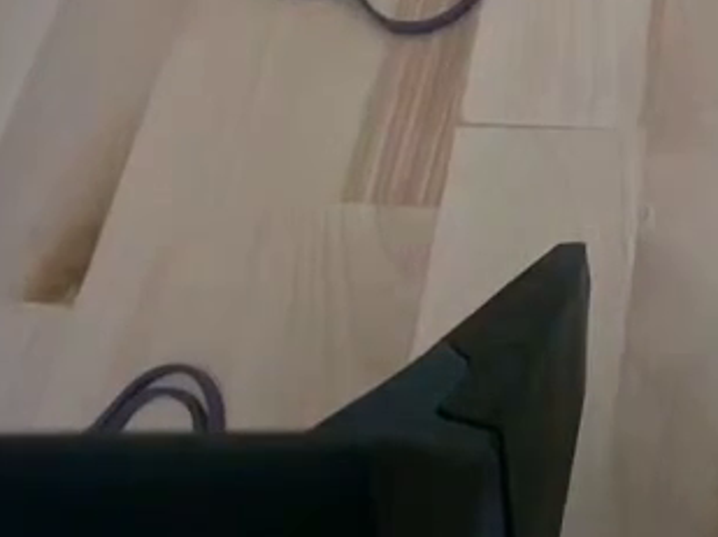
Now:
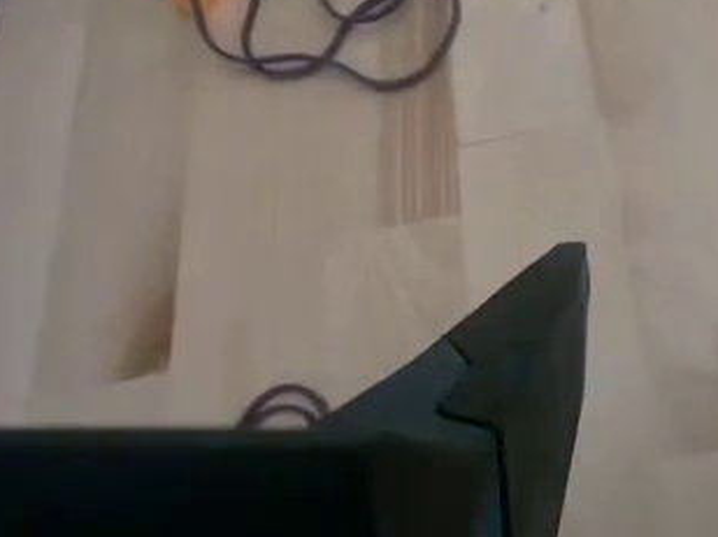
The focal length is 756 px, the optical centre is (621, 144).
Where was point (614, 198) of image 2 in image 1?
[629, 244]
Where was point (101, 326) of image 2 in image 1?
[25, 232]
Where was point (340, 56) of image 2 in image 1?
out of view
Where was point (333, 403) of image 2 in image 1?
[230, 404]
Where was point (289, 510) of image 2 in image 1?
on the gripper
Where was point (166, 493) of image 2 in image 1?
on the gripper
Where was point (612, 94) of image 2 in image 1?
[664, 104]
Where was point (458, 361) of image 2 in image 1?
on the gripper
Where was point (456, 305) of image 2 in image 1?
[400, 327]
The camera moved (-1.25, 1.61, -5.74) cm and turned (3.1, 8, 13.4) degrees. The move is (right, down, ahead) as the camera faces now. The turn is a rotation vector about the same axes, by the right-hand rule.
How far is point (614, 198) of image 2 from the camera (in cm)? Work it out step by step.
Same point in image 1: (629, 244)
Lens distortion: small
Corrected for the turn = (629, 244) rotated by (-3.1, -8, -13.4) degrees = (552, 294)
Parallax in y = 294 - 198 = 96 px
Pixels from centre = 294 - 144 = 150 px
Depth = (focal length * move down - pixels from centre * move ahead) / parallax = (756 * 1.61 - 150 * (-5.74)) / 96 = (1217.16 - (-861)) / 96 = 2078.16 / 96 = 21.6 cm
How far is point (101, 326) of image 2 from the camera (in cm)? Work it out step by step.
Same point in image 1: (25, 232)
Lens distortion: too large to triangulate
Depth ≈ 22.8 cm
